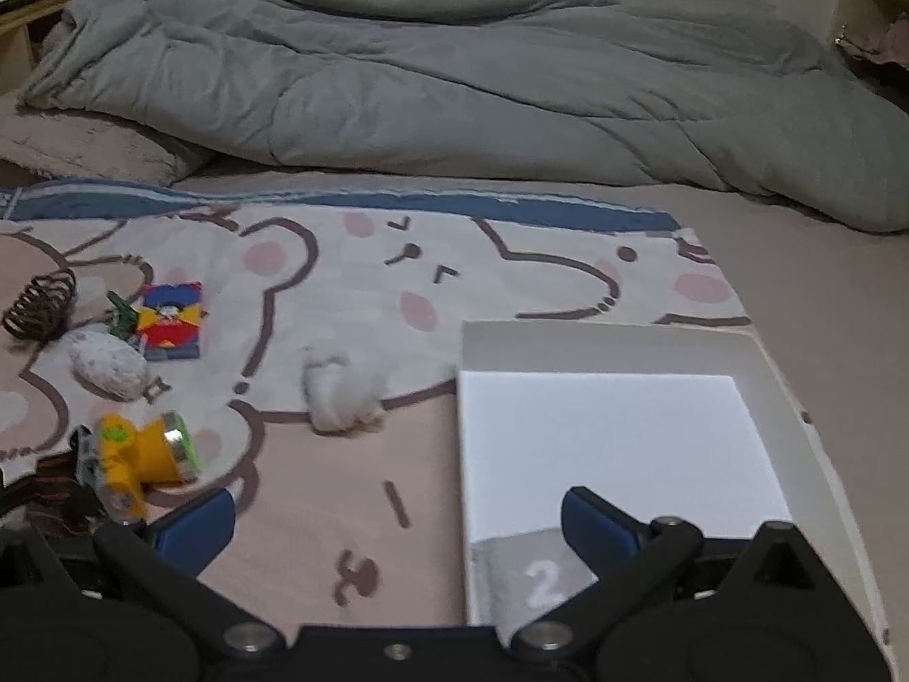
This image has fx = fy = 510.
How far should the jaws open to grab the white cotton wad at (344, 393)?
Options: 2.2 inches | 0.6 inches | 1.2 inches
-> 2.2 inches
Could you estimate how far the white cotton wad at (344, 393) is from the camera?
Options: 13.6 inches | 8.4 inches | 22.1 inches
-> 13.6 inches
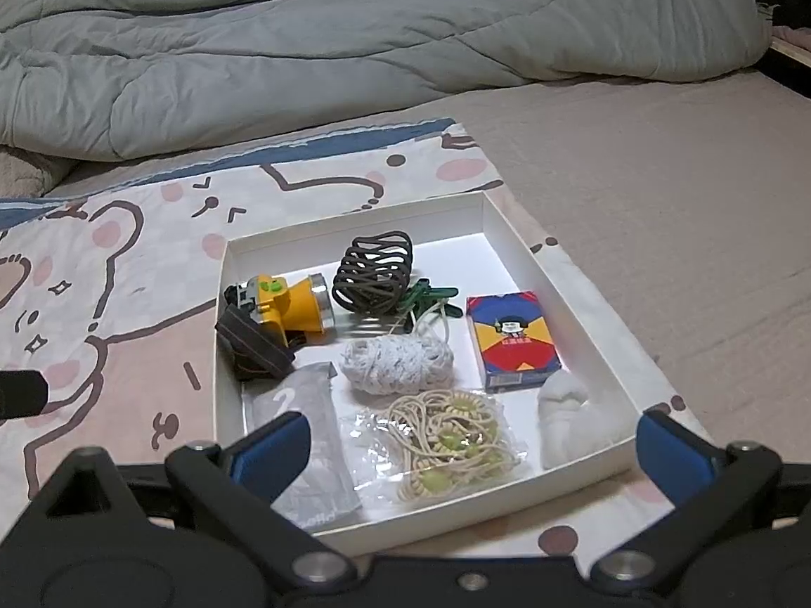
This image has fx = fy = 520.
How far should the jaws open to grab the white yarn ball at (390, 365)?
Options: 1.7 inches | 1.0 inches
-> 1.7 inches
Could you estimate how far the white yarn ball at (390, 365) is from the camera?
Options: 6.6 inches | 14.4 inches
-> 14.4 inches
